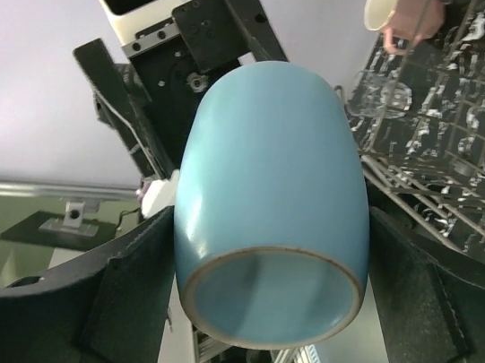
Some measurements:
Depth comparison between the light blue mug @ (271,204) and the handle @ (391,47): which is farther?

handle

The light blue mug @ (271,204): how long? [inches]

4

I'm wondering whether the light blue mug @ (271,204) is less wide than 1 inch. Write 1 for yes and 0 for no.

0

